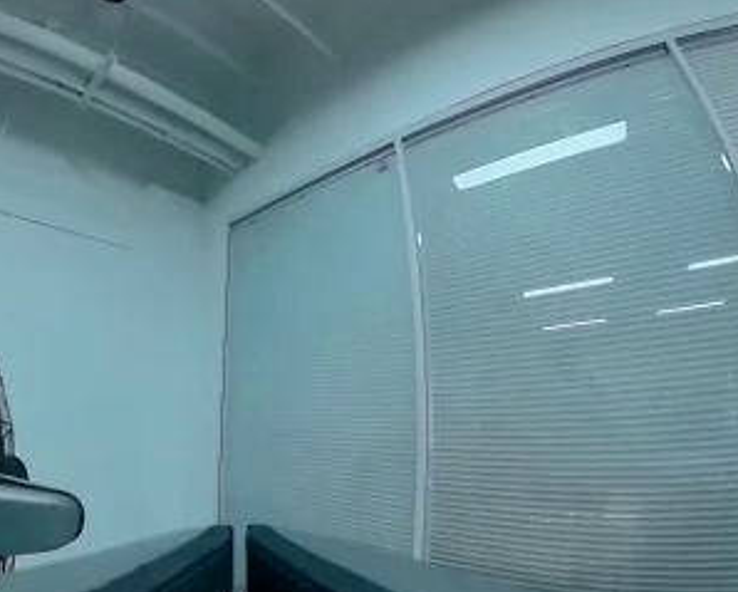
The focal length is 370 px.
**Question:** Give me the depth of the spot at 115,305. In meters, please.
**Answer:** 1.64 meters

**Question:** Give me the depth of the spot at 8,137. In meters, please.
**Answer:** 1.28 meters

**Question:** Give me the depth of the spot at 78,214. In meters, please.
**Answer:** 1.56 meters

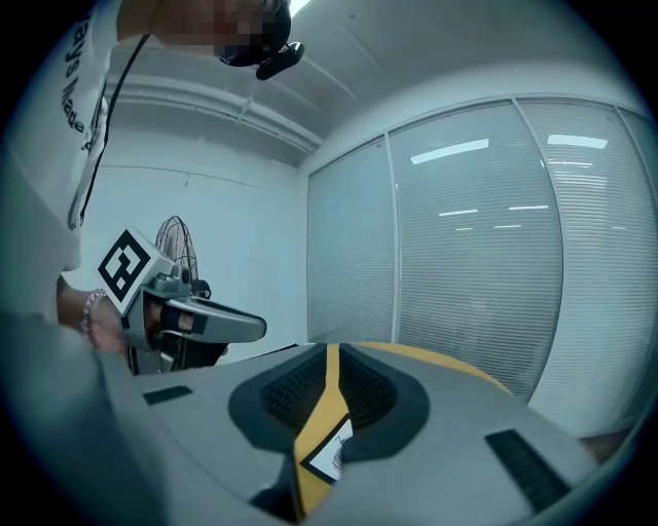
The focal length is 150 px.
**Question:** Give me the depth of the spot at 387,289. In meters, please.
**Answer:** 1.16 meters

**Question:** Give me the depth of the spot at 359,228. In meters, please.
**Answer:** 1.36 meters

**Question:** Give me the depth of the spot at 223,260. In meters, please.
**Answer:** 1.43 meters

